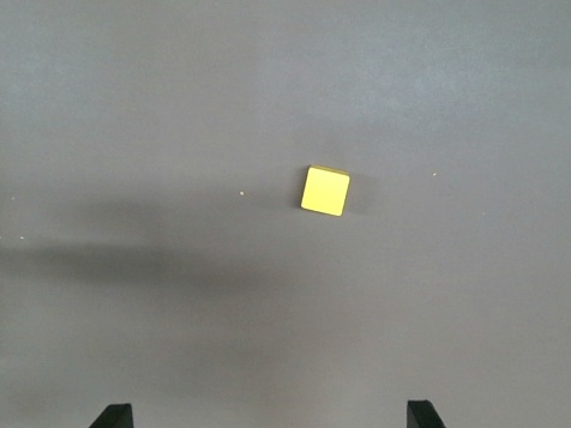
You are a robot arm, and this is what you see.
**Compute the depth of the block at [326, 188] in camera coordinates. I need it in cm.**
Around 55.0 centimetres.

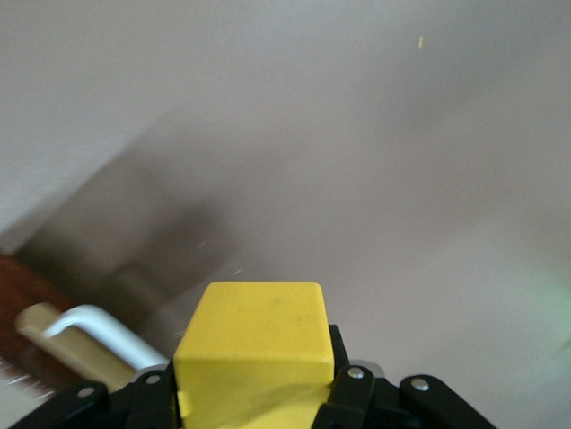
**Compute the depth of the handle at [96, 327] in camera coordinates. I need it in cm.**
Around 26.0 centimetres.

